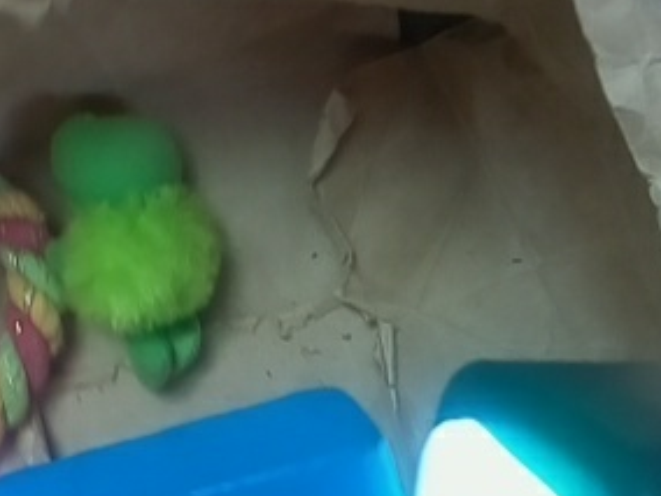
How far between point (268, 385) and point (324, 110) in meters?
0.084

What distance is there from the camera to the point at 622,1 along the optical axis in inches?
5.37

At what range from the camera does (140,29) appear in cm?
21.5

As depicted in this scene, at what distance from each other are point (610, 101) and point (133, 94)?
0.144m

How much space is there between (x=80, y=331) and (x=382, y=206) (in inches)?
3.98

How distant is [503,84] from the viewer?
9.53 inches

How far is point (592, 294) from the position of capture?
24.9 centimetres

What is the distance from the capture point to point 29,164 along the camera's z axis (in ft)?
0.737

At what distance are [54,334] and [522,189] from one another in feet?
0.483

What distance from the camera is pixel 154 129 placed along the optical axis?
0.689 ft

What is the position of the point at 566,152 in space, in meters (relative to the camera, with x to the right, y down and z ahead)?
(0.069, -0.028, 0.242)

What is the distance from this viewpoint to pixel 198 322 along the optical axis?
8.90 inches

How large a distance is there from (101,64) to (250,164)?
5.7 cm

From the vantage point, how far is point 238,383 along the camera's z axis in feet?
0.775

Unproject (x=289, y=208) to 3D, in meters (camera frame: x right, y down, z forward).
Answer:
(-0.012, -0.012, 0.244)

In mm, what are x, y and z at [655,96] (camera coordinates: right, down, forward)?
(55, -26, 141)

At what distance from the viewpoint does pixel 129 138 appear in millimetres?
208

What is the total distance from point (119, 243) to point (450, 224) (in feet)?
0.342
